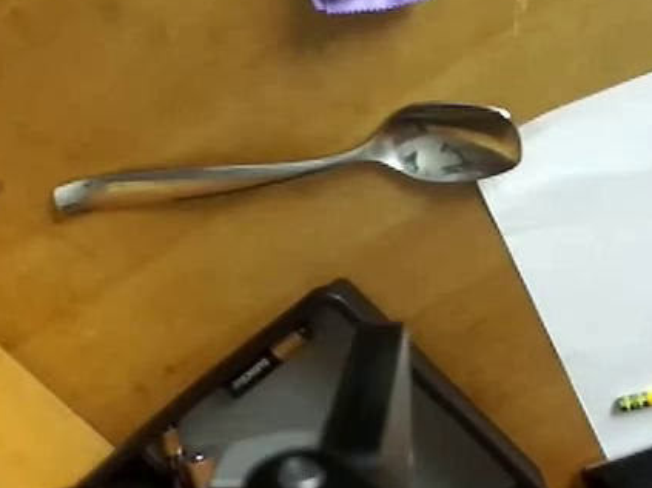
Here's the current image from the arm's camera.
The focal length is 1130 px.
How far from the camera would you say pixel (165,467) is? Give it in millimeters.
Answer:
I'd say 580mm.
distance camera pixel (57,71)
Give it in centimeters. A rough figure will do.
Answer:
50cm.
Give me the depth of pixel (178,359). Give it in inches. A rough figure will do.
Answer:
The depth is 23in.
